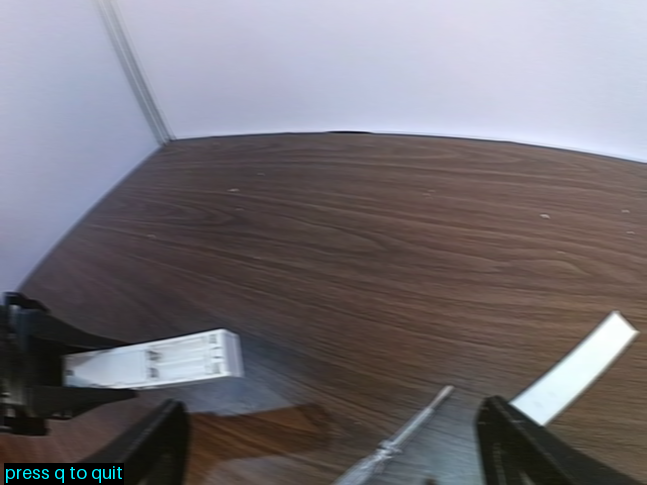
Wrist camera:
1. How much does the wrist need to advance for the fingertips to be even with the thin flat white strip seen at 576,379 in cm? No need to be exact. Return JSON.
{"answer_cm": 8}
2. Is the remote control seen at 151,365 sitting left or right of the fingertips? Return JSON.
{"answer": "left"}
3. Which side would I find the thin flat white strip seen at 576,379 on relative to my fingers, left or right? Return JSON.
{"answer": "right"}
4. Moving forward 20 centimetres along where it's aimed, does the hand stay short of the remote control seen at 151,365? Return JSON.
{"answer": false}
